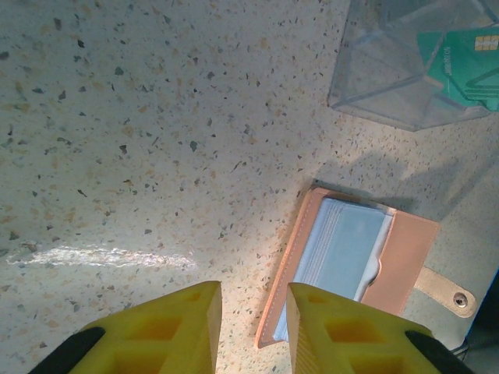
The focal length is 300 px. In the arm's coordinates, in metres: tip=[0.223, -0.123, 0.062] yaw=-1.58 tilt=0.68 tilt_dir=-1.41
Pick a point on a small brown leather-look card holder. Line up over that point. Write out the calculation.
Small brown leather-look card holder: at (351, 258)
Where the gripper would land: (178, 230)
Offset right in the image ≈ 0.109 m
Offset up in the image ≈ -0.051 m
Image right, in the arm's axes = (cos(yaw), sin(yaw)) = (cos(-1.58), sin(-1.58)) = (-0.009, -1.000)
Image up, in the arm's axes = (-sin(yaw), cos(yaw)) = (1.000, -0.009)
Move = offset right × image right + offset up × image up = 0.109 × (-0.009, -1.000) + (-0.051) × (1.000, -0.009) = (-0.052, -0.109) m
Goal = tip + move = (0.223, -0.123) + (-0.052, -0.109) = (0.171, -0.232) m
Length of the move = √((-0.052)² + (-0.109)²) = 0.121 m
Lined up already (within 0.02 m)? 0.121 ≥ 0.02, so no
